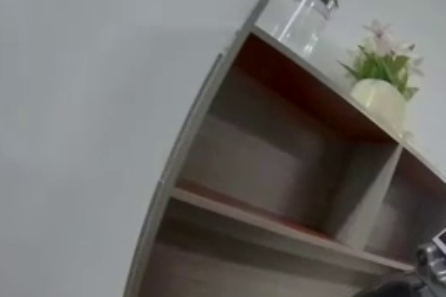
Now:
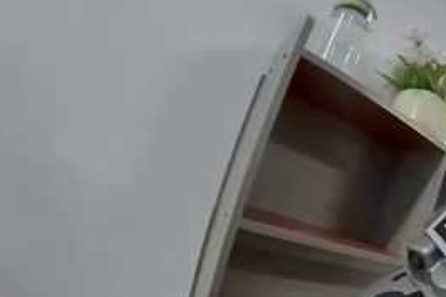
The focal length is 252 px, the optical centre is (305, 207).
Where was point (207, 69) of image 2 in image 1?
[163, 44]
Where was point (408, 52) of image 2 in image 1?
[367, 42]
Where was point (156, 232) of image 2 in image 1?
[99, 204]
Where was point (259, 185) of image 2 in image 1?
[206, 163]
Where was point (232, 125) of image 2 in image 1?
[183, 100]
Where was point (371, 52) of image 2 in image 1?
[331, 41]
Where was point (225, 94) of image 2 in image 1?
[179, 70]
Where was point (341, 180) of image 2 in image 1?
[292, 165]
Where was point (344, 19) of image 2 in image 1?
[305, 4]
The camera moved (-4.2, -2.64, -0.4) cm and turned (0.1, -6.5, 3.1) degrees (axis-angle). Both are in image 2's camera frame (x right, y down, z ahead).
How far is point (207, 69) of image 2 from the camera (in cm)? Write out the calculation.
In image 1: (163, 44)
Lens distortion: too large to triangulate
Depth ≈ 34.5 cm
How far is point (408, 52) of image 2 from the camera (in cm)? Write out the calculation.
In image 1: (367, 42)
Lens distortion: too large to triangulate
Depth ≈ 39.4 cm
